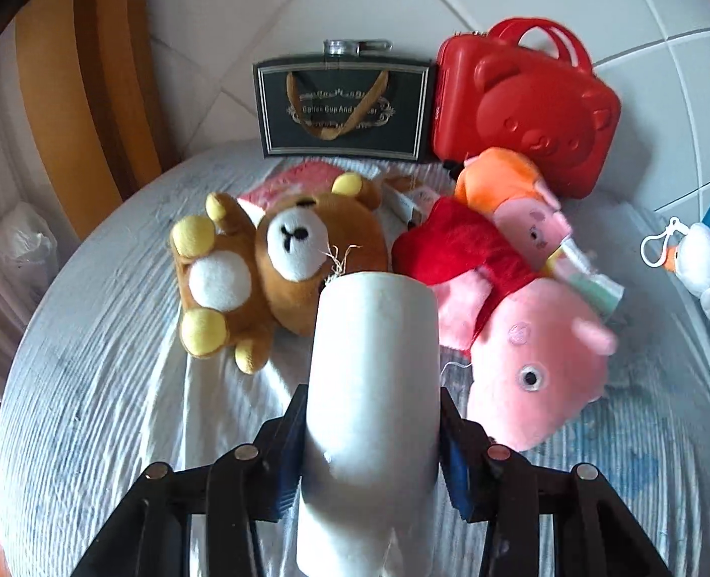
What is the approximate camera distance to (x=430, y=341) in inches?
4.09

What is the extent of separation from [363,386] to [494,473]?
1.82 inches

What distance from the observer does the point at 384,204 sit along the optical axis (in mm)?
417

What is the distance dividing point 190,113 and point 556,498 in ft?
2.732

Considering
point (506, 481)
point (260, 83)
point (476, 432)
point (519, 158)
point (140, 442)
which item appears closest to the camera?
point (506, 481)

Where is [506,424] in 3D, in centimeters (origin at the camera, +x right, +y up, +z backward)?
(9.8, -8.6, -16.8)

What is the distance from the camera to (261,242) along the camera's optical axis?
0.226 m

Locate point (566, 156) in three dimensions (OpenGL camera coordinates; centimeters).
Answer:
(32.5, 21.6, -36.8)

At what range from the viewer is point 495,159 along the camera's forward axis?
364mm

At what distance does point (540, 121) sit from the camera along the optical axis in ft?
1.119

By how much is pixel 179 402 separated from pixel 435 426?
0.803 feet

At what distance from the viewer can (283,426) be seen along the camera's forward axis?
0.293 feet

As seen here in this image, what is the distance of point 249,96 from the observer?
1.776 ft

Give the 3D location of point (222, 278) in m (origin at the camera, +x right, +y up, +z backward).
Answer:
(-0.098, 0.009, -0.215)

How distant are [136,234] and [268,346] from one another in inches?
13.95

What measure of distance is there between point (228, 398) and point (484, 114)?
18.62 inches

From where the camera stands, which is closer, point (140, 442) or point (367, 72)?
point (140, 442)

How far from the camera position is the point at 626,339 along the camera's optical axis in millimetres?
272

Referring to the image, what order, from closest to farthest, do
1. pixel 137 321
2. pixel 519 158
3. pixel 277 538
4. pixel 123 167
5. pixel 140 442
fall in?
pixel 277 538 < pixel 140 442 < pixel 137 321 < pixel 519 158 < pixel 123 167

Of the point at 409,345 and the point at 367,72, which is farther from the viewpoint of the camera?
the point at 367,72

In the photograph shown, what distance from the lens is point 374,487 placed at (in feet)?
0.248

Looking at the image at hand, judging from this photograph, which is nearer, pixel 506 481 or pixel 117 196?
pixel 506 481

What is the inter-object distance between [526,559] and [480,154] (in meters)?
0.449
